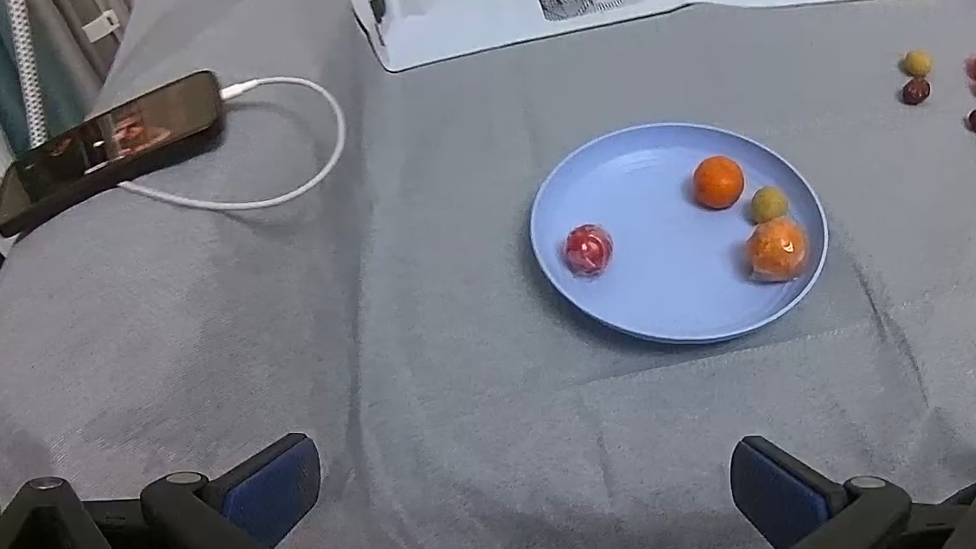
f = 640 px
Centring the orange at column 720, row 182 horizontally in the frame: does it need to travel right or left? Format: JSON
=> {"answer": "left"}
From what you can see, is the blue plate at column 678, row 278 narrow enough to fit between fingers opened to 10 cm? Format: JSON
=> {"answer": false}
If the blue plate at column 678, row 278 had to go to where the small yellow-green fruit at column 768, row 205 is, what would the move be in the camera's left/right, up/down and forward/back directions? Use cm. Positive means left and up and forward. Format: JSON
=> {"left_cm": -6.8, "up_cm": 5.0, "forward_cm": 0.8}
